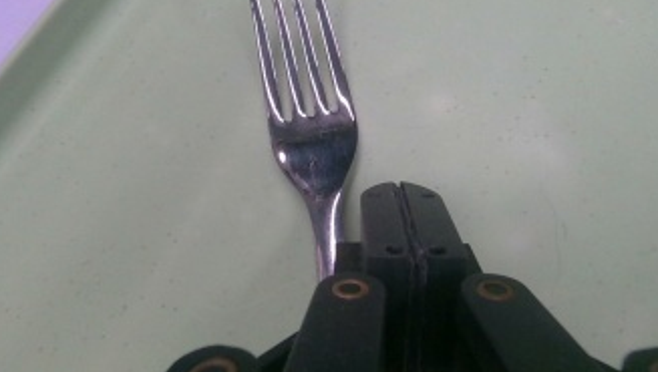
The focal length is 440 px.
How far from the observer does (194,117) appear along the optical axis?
12.8cm

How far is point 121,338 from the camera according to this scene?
11.3 cm

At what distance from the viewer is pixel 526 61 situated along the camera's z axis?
121 mm

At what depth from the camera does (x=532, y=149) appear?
0.113 m

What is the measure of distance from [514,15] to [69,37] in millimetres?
133

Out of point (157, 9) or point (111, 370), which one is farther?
point (157, 9)

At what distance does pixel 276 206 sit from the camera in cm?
11.8

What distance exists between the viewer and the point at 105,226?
0.123 m

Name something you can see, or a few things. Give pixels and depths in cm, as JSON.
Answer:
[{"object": "fork", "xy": [304, 125], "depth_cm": 12.3}]

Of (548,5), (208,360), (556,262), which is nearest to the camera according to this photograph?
(208,360)

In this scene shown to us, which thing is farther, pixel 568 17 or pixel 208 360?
pixel 568 17

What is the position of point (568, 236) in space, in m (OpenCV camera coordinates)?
(0.060, 0.013, 0.106)

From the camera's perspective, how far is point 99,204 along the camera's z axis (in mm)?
125

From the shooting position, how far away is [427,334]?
2.93 inches

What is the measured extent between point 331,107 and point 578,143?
0.067m

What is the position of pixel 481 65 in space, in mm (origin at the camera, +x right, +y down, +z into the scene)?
(43, -34, 122)
